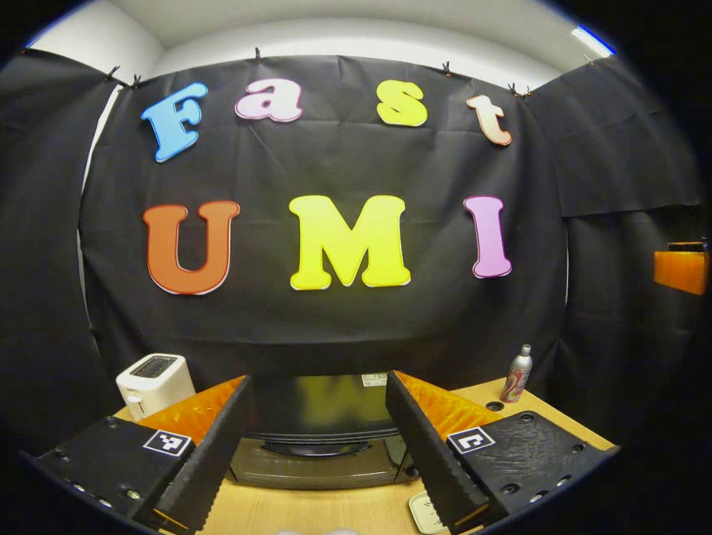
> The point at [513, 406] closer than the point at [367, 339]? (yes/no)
Yes
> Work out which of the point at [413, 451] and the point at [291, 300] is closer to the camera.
The point at [413, 451]
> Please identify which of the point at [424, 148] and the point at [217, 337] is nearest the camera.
The point at [217, 337]
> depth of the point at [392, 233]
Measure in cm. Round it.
74 centimeters
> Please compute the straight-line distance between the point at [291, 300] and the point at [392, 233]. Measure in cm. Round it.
35 centimeters
